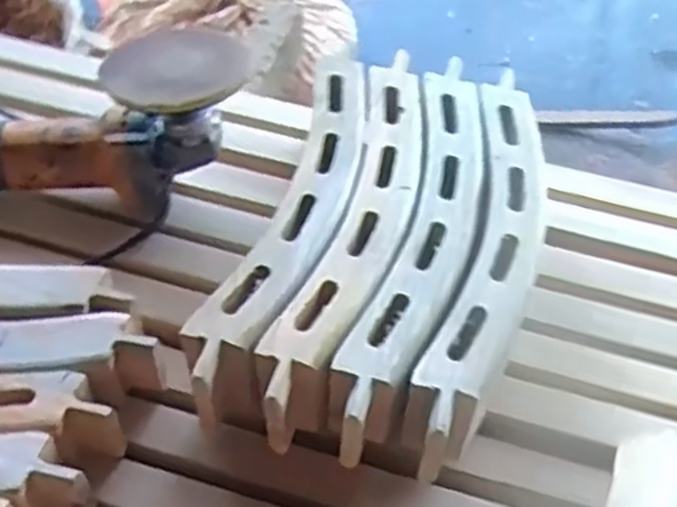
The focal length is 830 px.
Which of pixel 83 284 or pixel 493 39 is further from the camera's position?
pixel 493 39

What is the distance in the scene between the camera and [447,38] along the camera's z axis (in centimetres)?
249.7

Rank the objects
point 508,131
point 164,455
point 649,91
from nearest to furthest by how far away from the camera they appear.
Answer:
point 164,455, point 508,131, point 649,91

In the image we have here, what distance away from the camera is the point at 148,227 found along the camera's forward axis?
0.684 meters

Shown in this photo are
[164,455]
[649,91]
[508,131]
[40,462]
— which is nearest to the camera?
[40,462]

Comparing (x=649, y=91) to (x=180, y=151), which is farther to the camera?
(x=649, y=91)

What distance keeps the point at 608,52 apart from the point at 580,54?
0.081 m

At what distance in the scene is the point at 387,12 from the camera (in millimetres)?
2514

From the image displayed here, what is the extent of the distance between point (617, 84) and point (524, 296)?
6.506 feet

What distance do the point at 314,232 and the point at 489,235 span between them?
0.124 meters

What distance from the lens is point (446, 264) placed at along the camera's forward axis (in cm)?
56.8

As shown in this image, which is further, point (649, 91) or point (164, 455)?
point (649, 91)

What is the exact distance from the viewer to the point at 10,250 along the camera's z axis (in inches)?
29.63

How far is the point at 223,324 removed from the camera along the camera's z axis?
0.532 meters

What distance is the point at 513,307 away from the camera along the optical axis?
551 millimetres

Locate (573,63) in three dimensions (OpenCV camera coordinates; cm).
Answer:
(69.1, -56.0, 241.8)

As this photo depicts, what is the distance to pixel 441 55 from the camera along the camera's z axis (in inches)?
98.40

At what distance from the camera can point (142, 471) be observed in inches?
22.80

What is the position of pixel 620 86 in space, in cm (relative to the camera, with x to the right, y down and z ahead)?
(80.8, -48.1, 235.2)

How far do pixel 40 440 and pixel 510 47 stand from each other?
7.192 feet

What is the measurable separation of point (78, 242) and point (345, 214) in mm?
298

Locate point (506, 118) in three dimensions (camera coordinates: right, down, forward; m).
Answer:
(0.135, -0.109, 0.662)

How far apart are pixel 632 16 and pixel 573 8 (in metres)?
0.185
